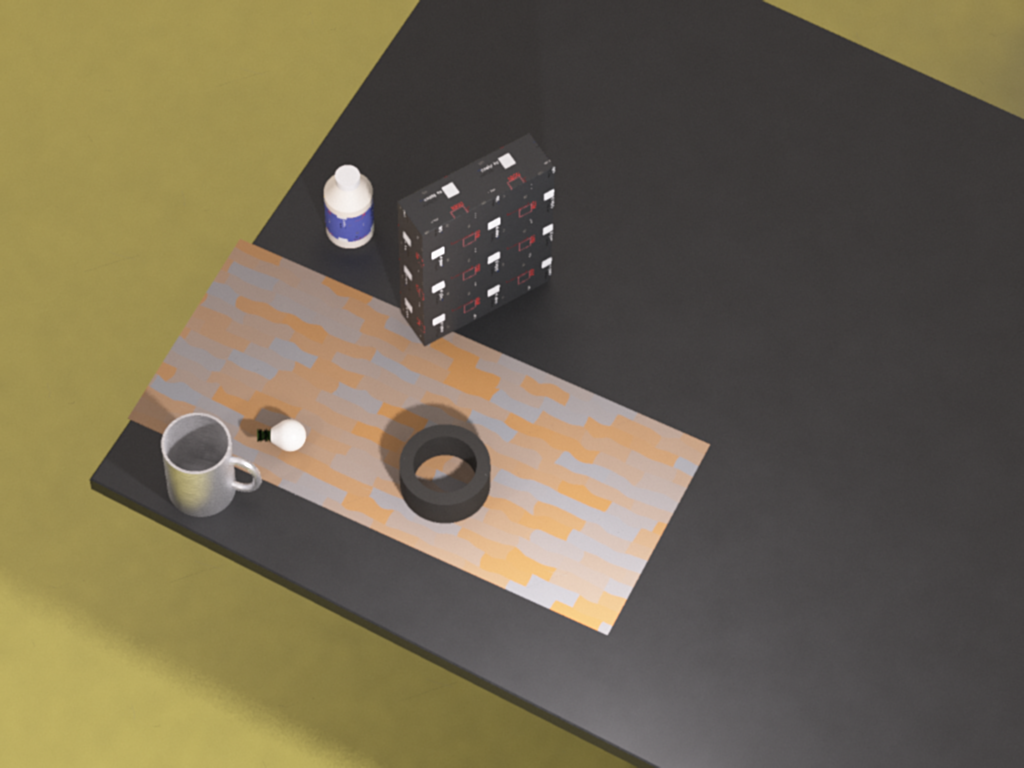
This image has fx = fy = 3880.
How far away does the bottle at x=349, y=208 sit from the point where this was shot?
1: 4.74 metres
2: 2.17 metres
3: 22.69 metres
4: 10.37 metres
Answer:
1
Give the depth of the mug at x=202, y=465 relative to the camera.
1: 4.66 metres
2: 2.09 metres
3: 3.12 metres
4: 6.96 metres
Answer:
1
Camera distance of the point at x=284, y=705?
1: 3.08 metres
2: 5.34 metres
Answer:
2
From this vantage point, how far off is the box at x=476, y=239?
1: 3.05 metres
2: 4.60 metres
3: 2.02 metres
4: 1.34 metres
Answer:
2
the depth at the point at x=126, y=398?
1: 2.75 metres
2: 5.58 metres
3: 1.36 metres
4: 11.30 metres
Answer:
2
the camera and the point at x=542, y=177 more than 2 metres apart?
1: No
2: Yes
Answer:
2
